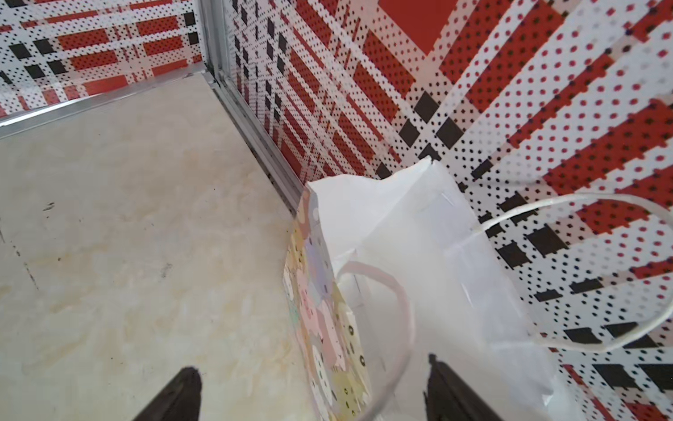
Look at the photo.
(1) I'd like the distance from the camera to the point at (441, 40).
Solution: Its depth is about 24.3 cm.
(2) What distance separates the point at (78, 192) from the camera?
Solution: The point at (78, 192) sits about 41.9 cm away.
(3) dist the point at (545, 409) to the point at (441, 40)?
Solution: They're about 25.6 cm apart.
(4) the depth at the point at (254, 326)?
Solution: Around 40.5 cm.
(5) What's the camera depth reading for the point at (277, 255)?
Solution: Approximately 45.4 cm.
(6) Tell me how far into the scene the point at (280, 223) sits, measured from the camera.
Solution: Close to 47.7 cm.
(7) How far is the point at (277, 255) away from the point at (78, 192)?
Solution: Around 31.0 cm.
